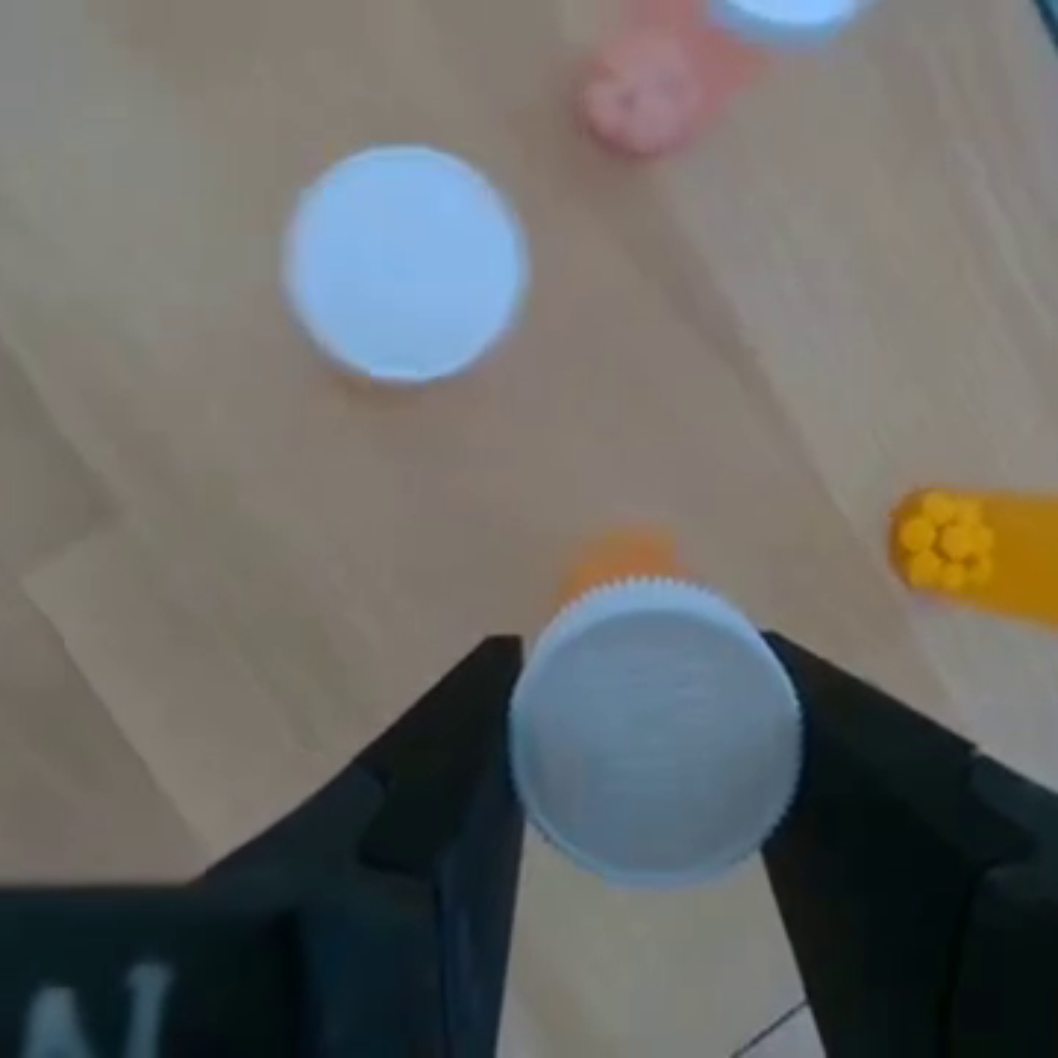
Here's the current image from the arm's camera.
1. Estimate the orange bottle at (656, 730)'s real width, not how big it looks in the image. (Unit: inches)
1.0 inches.
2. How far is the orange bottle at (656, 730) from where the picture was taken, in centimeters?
8.1 centimeters.
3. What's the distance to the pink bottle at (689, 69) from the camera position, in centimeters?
15.9 centimeters.
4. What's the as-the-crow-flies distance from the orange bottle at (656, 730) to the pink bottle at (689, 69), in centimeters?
12.4 centimeters.
